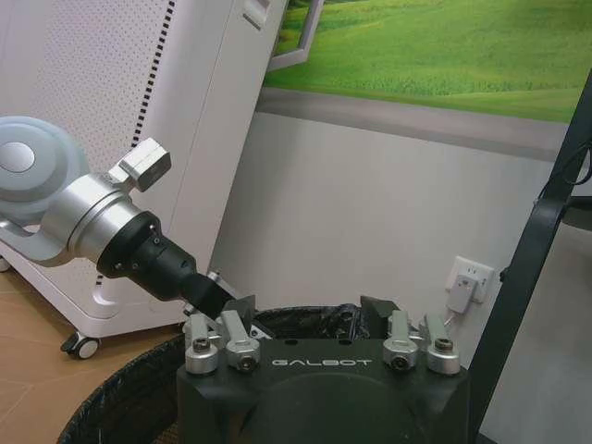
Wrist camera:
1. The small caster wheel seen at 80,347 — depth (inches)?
About 29.6 inches
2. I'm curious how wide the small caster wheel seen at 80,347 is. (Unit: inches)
About 2.5 inches
